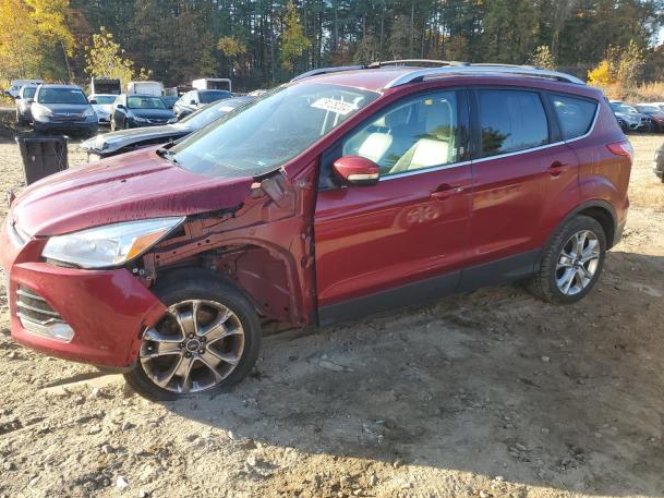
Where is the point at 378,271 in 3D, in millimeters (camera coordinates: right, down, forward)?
(298, 146, 3491)

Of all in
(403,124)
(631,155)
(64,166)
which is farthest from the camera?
(64,166)

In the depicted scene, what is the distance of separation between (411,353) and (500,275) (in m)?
0.96

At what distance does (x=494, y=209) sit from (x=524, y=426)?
153cm

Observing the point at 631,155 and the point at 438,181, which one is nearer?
the point at 438,181

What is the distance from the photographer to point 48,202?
3138mm

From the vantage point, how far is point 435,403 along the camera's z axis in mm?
3261

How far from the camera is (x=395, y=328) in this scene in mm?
4140

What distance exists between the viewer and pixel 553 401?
10.9ft

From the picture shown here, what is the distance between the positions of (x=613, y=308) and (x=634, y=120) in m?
24.0

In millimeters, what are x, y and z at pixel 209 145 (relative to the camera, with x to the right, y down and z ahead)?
(-858, -728, 3867)

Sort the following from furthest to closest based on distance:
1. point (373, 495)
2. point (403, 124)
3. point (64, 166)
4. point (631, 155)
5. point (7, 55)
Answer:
point (7, 55) → point (64, 166) → point (631, 155) → point (403, 124) → point (373, 495)

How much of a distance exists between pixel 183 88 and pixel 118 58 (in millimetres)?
5545

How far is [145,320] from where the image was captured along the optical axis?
2838mm

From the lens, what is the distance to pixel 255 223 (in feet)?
10.0

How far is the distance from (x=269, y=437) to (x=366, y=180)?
1512 mm

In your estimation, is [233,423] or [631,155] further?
[631,155]

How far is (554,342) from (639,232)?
3.75 m

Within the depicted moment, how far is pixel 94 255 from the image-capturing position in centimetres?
276

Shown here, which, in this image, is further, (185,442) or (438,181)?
(438,181)

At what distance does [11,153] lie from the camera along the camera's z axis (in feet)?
48.4

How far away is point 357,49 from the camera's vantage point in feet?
247

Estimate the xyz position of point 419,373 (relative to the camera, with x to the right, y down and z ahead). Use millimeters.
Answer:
(569, 811, 3578)
